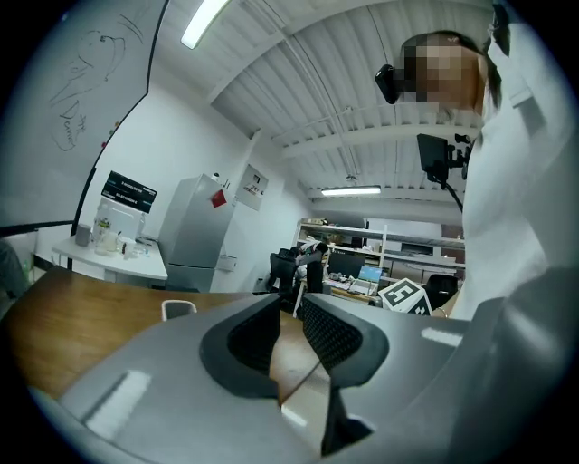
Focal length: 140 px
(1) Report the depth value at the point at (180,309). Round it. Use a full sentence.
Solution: In camera coordinates, the point at (180,309) has a depth of 0.3 m.
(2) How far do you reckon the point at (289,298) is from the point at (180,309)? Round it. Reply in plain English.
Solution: Straight-line distance, the point at (289,298) to the point at (180,309): 2.1 m.
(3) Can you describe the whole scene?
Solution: A gripper with dark, textured finger pads is in the foreground, in a white-walled room with a wooden surface below. A whiteboard with drawings is on the left, near a white table and a grey refrigerator, and shelves and a cluttered desk are at the back. A person in a white top stands close by on the right, under a ceiling with bright strip lights.
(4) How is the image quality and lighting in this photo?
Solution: The room is brightly lit by ceiling lights, but the wide fisheye view is distorted, with dark corners and a somewhat soft picture.
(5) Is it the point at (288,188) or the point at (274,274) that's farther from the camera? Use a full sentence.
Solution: When the point at (288,188) and the point at (274,274) are compared by camera distance, the farther is the point at (288,188).
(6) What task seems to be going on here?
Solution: It isn't clear what the task is, as the gripper doesn't seem to be holding anything and a person is standing right beside it.
